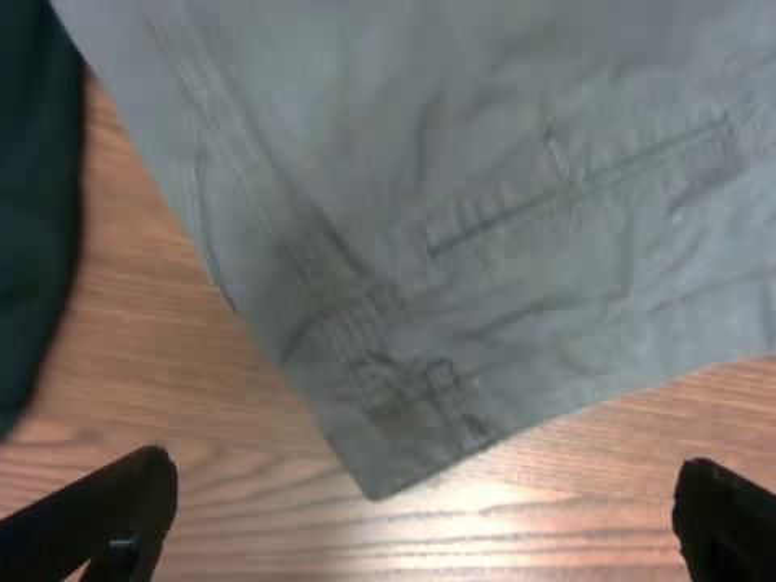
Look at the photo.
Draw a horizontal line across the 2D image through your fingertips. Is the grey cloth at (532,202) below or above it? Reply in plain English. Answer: In the 2D image, the grey cloth at (532,202) is above the fingertips.
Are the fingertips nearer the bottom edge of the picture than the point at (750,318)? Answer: Yes.
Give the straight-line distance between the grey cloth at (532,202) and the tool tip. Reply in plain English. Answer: It's 160 mm.
